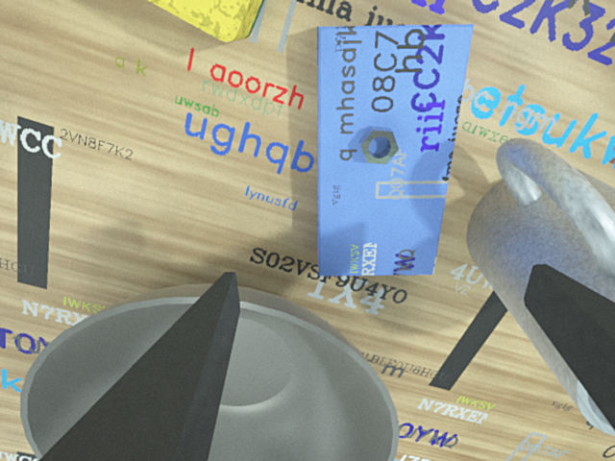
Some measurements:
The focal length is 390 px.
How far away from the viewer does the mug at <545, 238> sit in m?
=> 0.142
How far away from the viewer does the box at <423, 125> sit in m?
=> 0.151
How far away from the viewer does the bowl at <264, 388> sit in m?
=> 0.241
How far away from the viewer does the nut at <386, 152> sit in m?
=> 0.152
